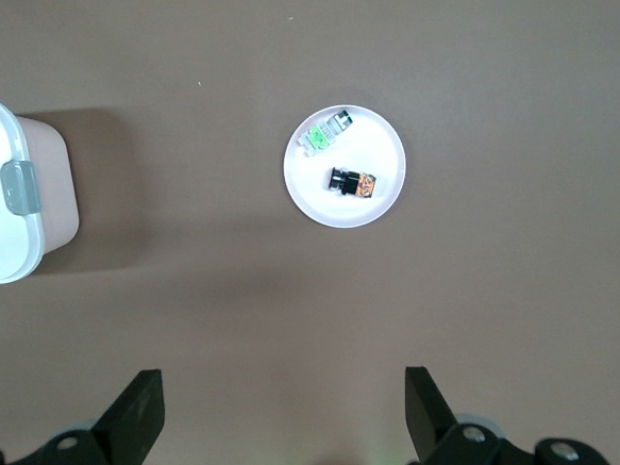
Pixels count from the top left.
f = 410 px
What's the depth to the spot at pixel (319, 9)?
59.9 centimeters.
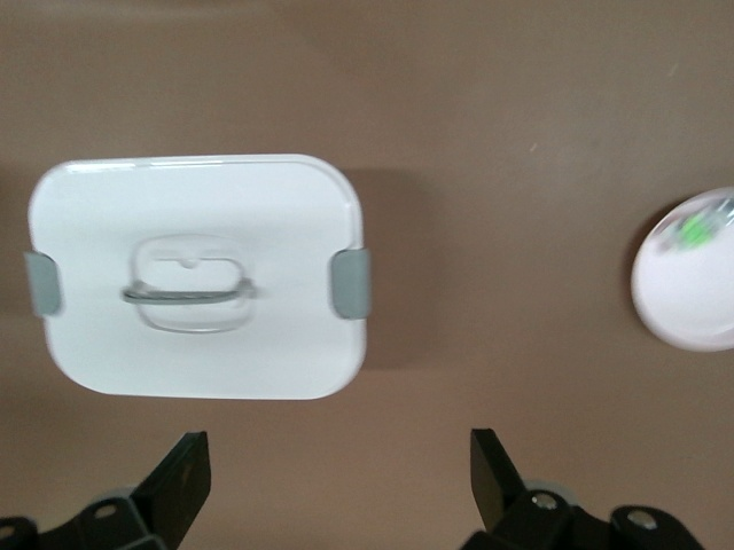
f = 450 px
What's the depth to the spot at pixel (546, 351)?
56.4 centimeters.
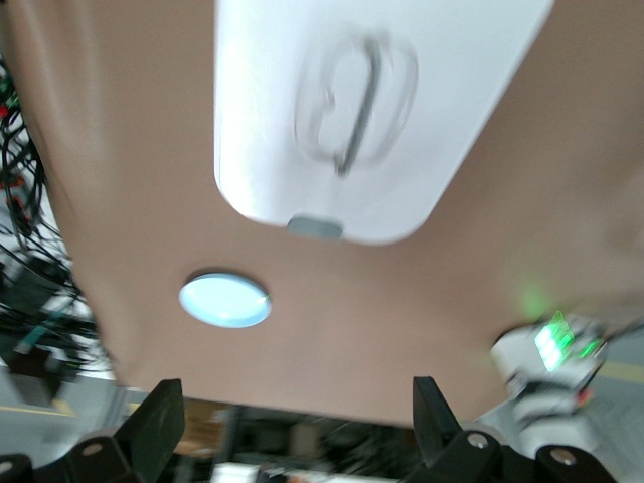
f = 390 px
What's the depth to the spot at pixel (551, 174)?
56.2 centimeters.
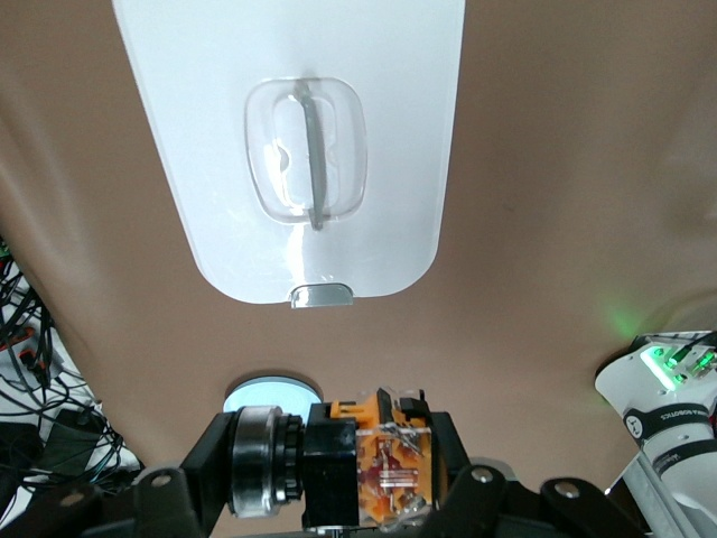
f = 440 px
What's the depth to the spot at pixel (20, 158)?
48.8 centimeters.
